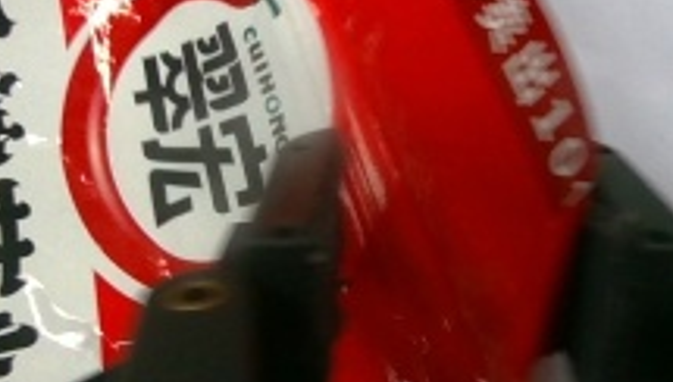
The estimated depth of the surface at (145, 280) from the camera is 11.6 cm.
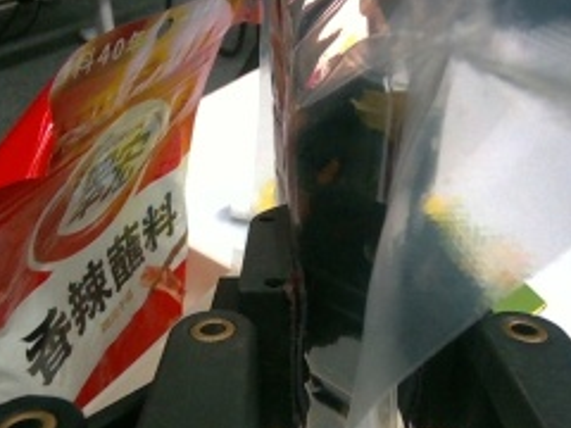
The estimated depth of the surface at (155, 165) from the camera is 23.4 cm.
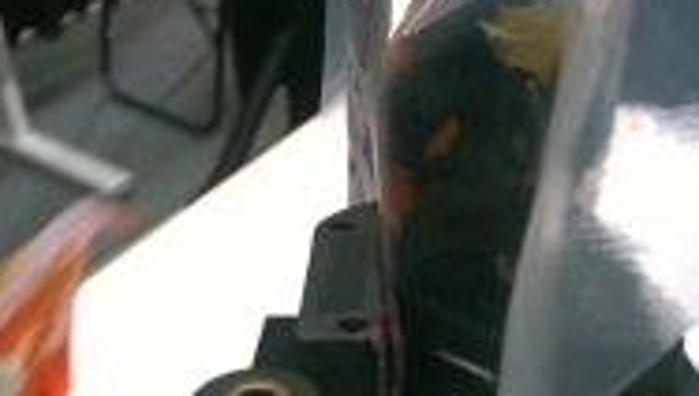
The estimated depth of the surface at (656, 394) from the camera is 7.6 cm.
